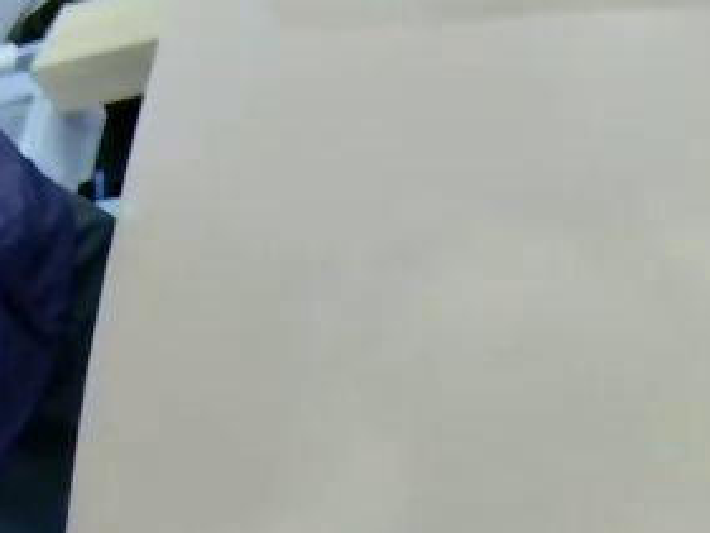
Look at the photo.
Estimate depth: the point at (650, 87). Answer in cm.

55.0 centimetres

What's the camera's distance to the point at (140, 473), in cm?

50.8 centimetres

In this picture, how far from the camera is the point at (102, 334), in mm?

559 millimetres

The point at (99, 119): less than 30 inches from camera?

No

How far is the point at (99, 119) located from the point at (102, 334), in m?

1.324 metres

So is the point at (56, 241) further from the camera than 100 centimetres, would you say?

No

